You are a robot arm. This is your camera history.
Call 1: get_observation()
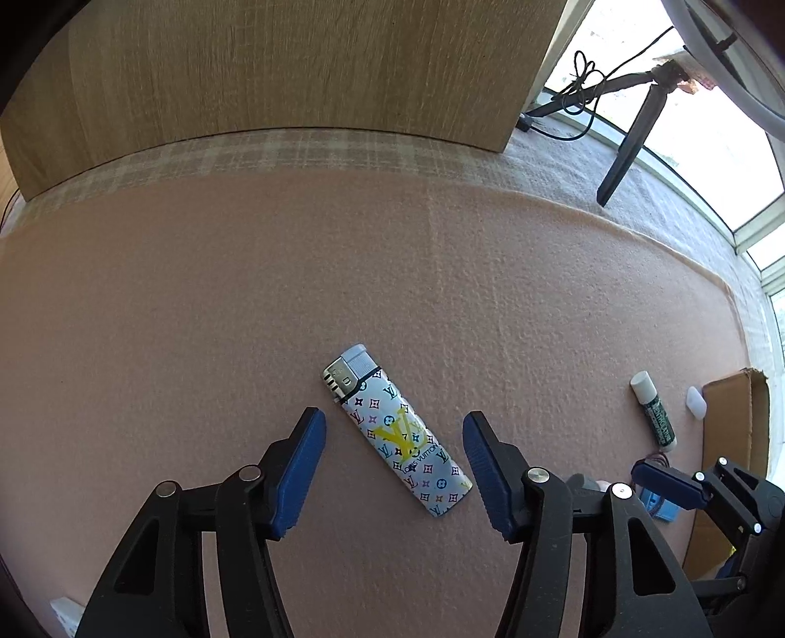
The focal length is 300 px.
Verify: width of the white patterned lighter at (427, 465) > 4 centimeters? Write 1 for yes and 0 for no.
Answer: 0
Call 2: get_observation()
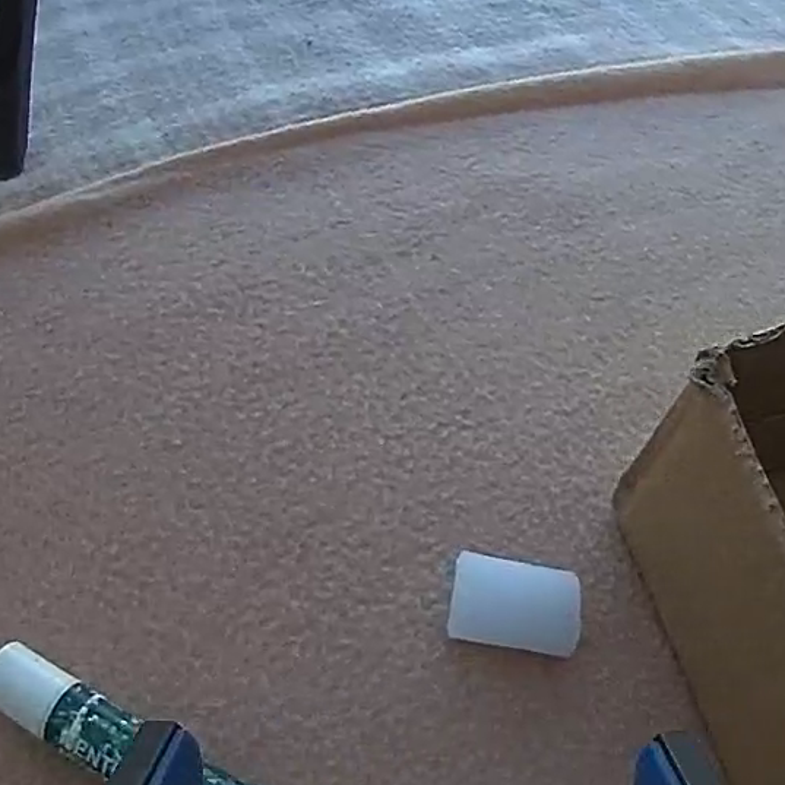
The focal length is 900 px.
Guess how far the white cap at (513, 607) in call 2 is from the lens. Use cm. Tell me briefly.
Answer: 21.6 centimeters or so.
